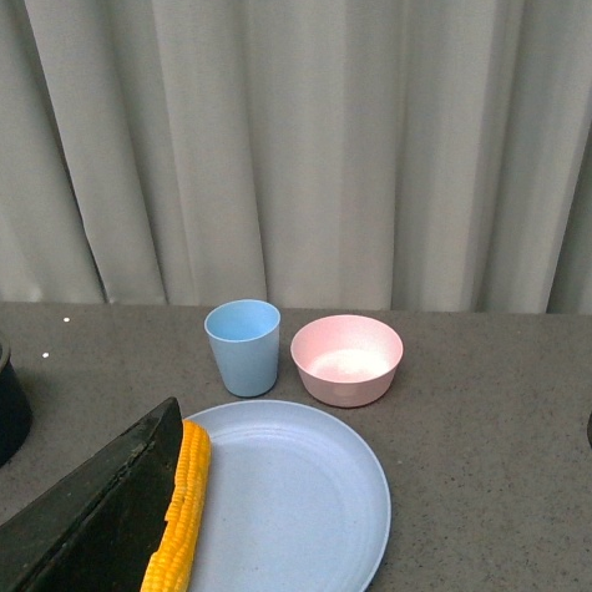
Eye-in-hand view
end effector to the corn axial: 5 inches
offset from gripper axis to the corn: left: 5 inches and down: 10 inches
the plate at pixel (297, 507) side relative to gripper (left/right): left
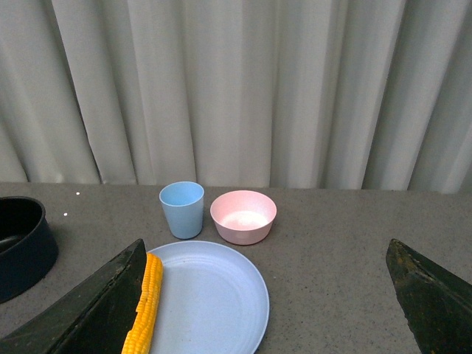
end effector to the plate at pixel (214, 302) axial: 8 inches
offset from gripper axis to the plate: left: 2 inches and down: 11 inches
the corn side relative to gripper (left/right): left
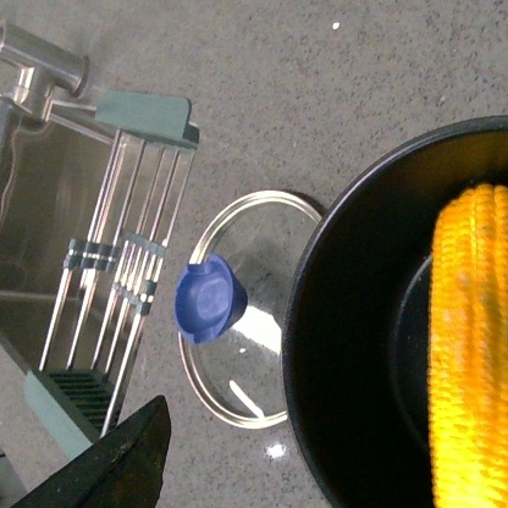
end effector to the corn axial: 3 inches
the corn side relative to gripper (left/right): right
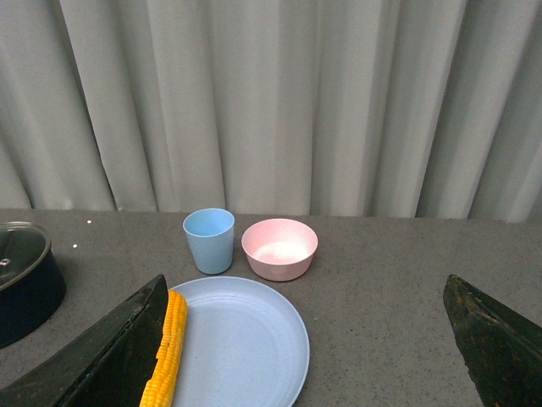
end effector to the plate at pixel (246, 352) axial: 7 inches
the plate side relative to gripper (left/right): left
